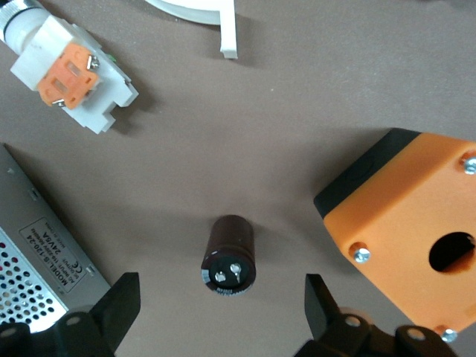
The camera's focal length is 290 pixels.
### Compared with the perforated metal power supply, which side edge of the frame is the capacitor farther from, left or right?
left

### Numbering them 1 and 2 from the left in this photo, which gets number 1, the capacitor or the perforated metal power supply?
the perforated metal power supply

